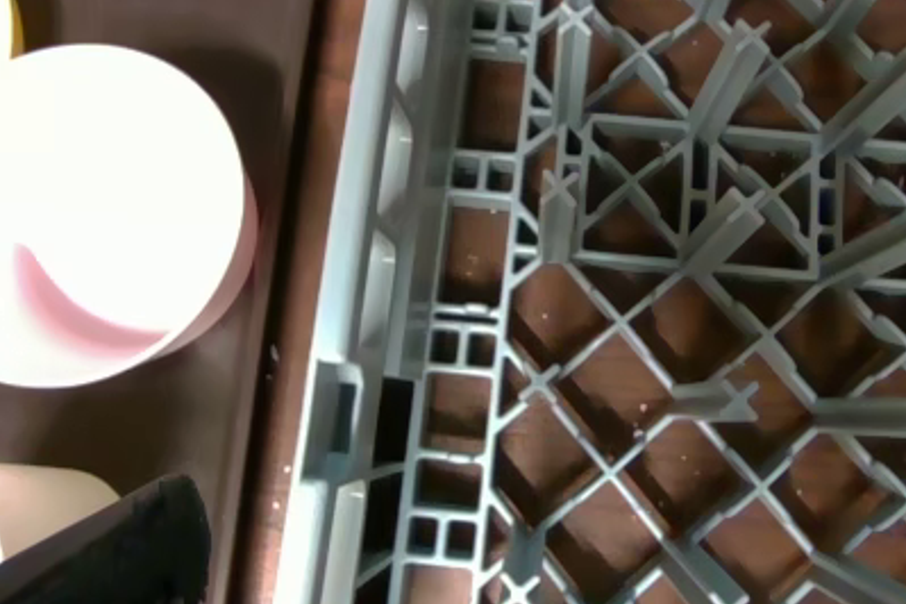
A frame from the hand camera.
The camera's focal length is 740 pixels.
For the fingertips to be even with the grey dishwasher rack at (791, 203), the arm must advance 0.202 m.
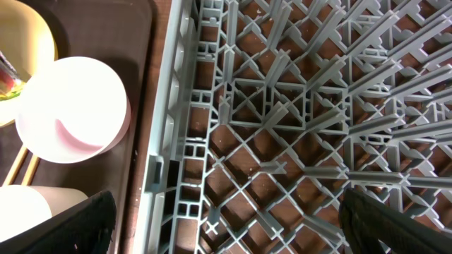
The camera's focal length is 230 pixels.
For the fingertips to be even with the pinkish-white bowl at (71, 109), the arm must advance 0.197 m.
